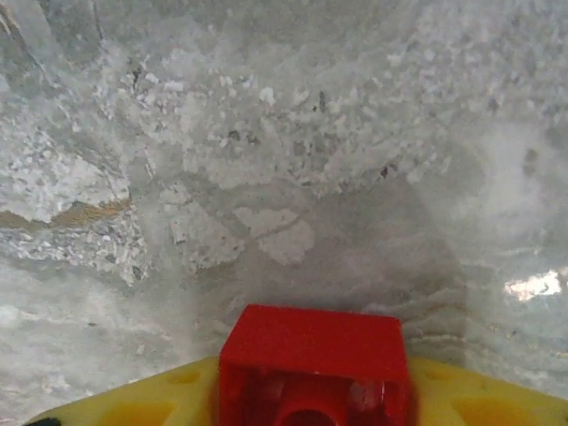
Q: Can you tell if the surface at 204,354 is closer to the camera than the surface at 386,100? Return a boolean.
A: false
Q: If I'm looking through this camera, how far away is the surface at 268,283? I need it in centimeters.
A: 9.1
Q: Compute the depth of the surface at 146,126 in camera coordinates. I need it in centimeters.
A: 8.6
